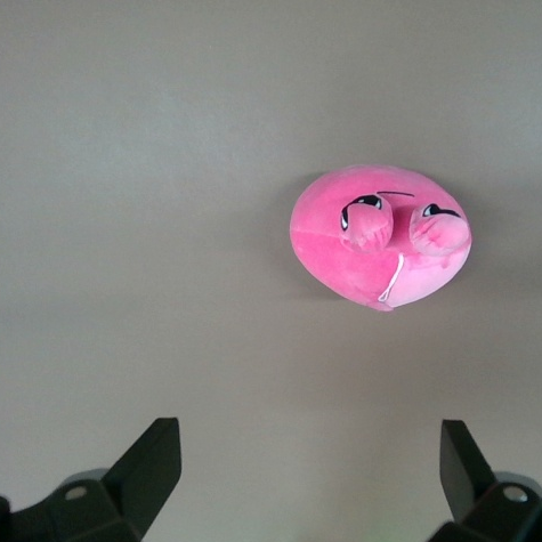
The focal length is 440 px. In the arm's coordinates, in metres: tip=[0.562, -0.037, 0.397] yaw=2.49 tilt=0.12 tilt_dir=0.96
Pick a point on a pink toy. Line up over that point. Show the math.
Pink toy: pixel (381, 234)
Going straight down, the gripper lands at: (326, 278)
Gap right in the image ~ 0.048 m
Gap up in the image ~ 0.056 m
Image right, in the arm's axes = (cos(yaw), sin(yaw)) = (cos(2.49), sin(2.49)) = (-0.795, 0.606)
Image up, in the arm's axes = (-sin(yaw), cos(yaw)) = (-0.606, -0.795)
Move = gap right * image right + gap up * image up = 0.048 * (-0.795, 0.606) + 0.056 * (-0.606, -0.795) = (-0.072, -0.015) m
New position = tip + move = (0.562, -0.037) + (-0.072, -0.015) = (0.490, -0.052) m
Length of the move = sqrt((-0.072)**2 + (-0.015)**2) = 0.074 m
Lined up before the move (within 0.02 m)? 0.074 >= 0.02, so no
